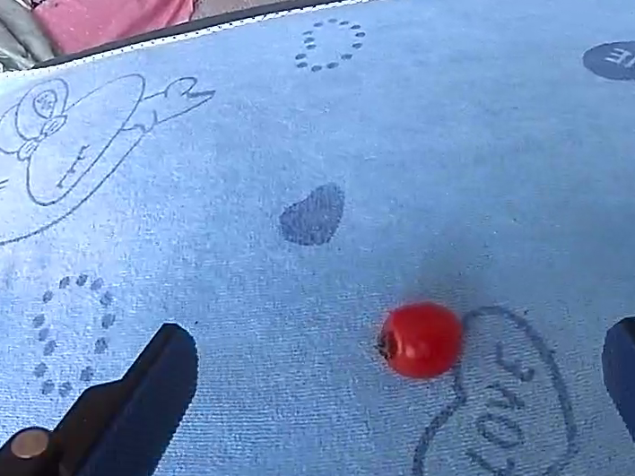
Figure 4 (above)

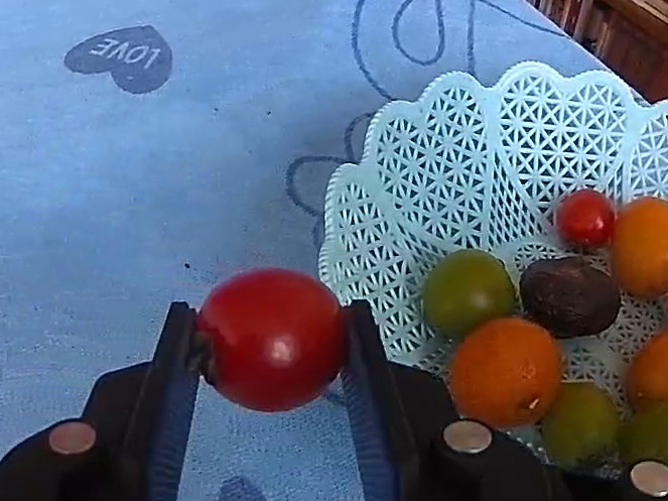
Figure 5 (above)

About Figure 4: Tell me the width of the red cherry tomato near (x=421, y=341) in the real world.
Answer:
Approx. 0.030 m.
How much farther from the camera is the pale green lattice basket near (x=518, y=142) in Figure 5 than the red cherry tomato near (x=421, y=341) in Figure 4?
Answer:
0.085 m.
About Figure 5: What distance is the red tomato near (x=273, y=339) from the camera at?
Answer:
Approx. 0.108 m.
